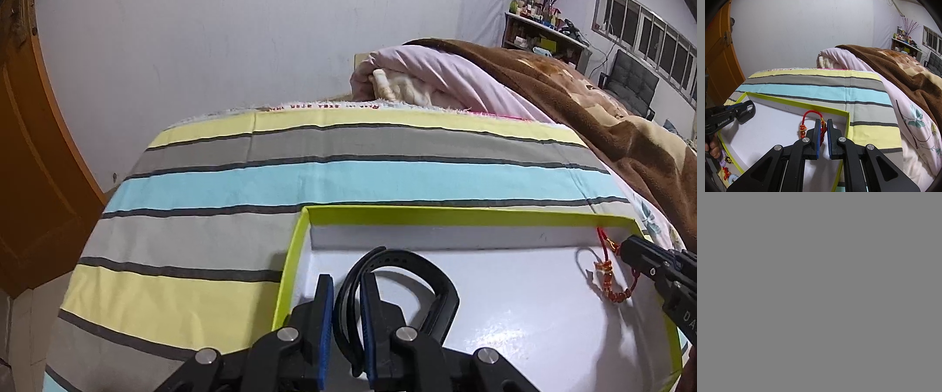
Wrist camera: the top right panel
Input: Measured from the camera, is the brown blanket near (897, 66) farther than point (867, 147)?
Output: yes
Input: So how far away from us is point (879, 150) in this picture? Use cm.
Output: 10
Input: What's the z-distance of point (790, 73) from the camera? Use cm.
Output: 30
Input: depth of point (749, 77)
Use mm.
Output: 344
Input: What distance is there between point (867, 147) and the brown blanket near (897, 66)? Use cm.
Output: 50
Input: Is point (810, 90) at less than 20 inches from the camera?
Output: yes
